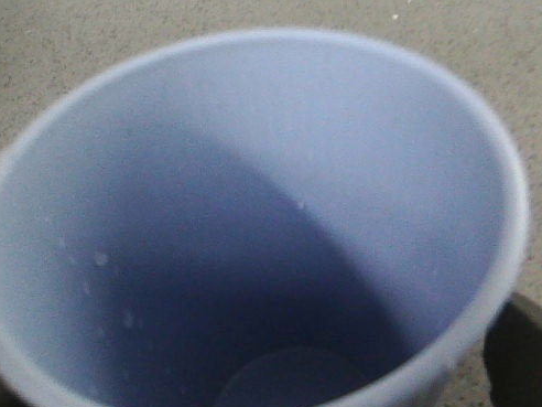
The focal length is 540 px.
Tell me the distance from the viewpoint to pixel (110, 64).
roughly 31.4cm
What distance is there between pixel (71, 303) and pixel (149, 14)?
roughly 29.3cm
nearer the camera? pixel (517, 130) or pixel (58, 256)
pixel (58, 256)
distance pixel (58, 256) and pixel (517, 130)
roughly 20.9cm
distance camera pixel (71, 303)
roughly 9.5cm
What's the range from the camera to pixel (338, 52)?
roughly 10.3cm
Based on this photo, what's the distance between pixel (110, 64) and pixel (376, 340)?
roughly 24.0cm
